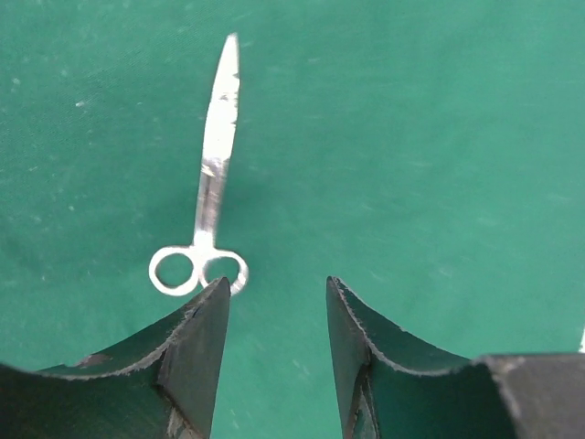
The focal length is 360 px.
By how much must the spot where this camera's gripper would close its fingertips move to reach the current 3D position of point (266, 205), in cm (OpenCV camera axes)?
(-0.9, -3.4, 4.8)

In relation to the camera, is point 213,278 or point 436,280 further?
point 436,280

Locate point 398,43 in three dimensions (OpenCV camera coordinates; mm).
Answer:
(53, -94, 185)

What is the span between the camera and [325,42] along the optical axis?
17.5 centimetres

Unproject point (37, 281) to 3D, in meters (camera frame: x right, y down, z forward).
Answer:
(-0.131, 0.029, 0.176)

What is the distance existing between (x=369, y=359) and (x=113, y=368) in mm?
47

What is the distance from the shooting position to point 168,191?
17.9 centimetres

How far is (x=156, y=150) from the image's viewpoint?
6.74 inches

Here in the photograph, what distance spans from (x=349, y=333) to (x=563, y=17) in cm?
23.5

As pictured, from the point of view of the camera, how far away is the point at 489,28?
0.196 metres

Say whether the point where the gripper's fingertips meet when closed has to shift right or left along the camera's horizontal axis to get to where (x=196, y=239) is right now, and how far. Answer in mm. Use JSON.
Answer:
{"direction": "left", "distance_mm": 47}

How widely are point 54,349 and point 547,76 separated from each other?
32.8 centimetres

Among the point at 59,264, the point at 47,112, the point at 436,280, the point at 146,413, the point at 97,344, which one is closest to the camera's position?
the point at 146,413

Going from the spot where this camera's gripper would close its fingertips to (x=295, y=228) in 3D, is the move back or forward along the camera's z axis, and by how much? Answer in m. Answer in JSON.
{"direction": "forward", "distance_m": 0.058}

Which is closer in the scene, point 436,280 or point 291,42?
point 291,42

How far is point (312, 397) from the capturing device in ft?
0.839

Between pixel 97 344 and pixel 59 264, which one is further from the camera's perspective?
pixel 97 344

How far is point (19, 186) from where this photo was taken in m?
0.160

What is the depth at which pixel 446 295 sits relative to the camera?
25.8 centimetres

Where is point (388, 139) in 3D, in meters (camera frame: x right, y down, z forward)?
(0.051, -0.047, 0.202)

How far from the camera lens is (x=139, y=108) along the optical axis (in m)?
0.163

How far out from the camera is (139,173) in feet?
0.566

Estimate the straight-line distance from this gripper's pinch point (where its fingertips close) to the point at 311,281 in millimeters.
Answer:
76

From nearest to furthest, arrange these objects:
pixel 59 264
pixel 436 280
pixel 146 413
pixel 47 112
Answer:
pixel 146 413 → pixel 47 112 → pixel 59 264 → pixel 436 280

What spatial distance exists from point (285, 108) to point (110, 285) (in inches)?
5.15

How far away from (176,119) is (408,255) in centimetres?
16.3

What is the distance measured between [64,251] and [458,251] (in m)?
0.239
